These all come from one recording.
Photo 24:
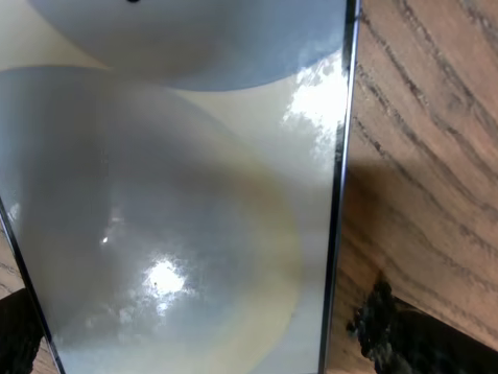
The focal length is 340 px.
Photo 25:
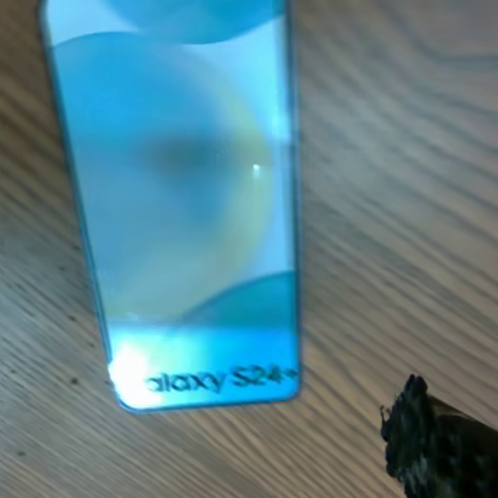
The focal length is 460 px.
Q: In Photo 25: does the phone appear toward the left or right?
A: left
